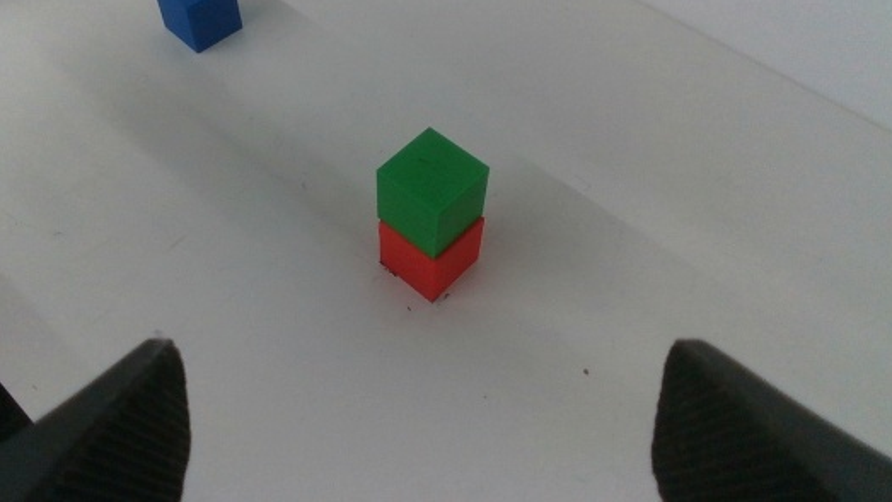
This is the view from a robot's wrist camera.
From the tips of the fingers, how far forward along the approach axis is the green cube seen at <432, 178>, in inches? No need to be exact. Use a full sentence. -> Along the gripper's pointing direction, the green cube seen at <432, 178> lies ahead of the fingertips by 13 in.
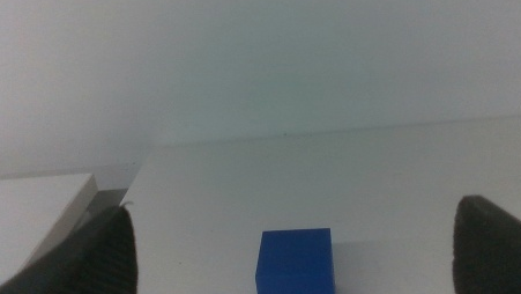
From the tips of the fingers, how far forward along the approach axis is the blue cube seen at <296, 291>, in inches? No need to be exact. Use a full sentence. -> Along the gripper's pointing direction, the blue cube seen at <296, 291> lies ahead of the fingertips by 7 in.
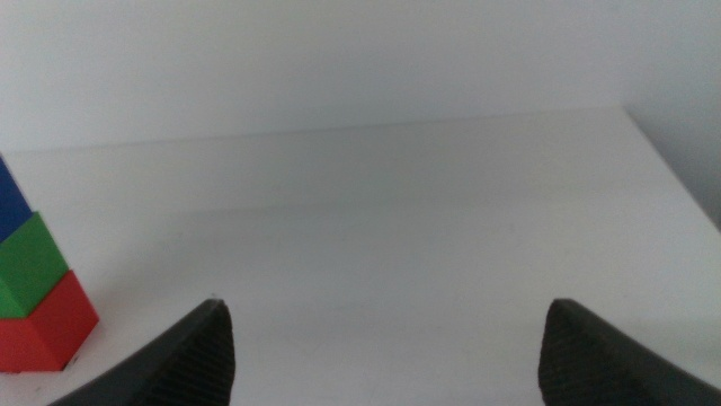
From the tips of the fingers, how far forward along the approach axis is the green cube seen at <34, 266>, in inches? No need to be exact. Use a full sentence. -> Along the gripper's pointing direction, the green cube seen at <34, 266> lies ahead of the fingertips by 8 in.
